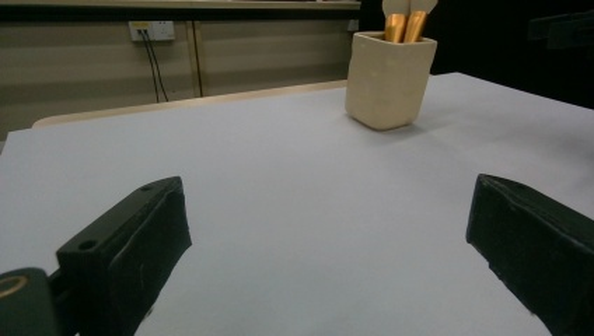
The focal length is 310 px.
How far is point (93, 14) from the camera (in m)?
0.870
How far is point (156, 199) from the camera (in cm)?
7.9
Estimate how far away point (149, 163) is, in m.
0.306
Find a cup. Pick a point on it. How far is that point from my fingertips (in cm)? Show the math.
Where the fingertips would meet: pixel (323, 188), depth ~ 11.4 cm
Cup: pixel (390, 66), depth ~ 34.5 cm
Ahead = object depth - fingertip depth = 34.5 - 11.4 = 23.1 cm
Right of the fingertips ~ 9.6 cm
Down from the fingertips ~ -12.4 cm
Total distance = sqrt(ahead**2 + right**2 + down**2) = sqrt(23.1**2 + 9.6**2 + (-12.4)**2) = 27.9 cm
